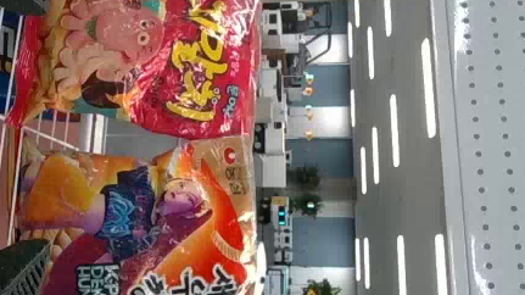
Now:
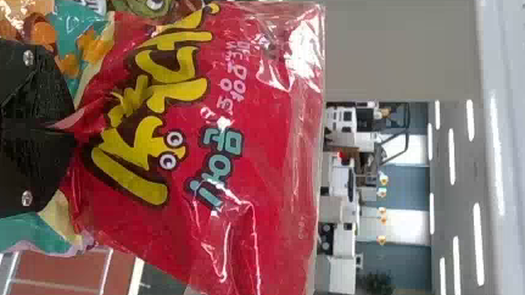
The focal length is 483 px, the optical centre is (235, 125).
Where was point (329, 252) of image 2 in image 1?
[261, 151]
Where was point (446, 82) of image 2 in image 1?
out of view
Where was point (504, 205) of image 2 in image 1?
[442, 55]
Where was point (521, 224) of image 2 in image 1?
[452, 66]
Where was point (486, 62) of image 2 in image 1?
out of view
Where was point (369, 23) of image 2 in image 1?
out of view
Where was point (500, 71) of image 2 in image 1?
out of view
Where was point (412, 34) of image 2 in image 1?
out of view
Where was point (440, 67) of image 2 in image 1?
out of view
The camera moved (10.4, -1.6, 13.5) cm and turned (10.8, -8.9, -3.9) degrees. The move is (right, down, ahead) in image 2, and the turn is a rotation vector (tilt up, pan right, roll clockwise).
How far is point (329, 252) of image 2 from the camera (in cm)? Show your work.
Same point in image 1: (261, 151)
Lens distortion: small
With the camera's turn undone = (261, 151) rotated by (-10.8, 8.9, 3.9) degrees = (334, 250)
Parallax in x = 334 - 329 = 5 px, too small to triangulate
Depth ≈ 819.9 cm
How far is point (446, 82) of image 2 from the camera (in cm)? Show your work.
Same point in image 1: out of view, so can't triangulate
Depth ≈ 205.2 cm
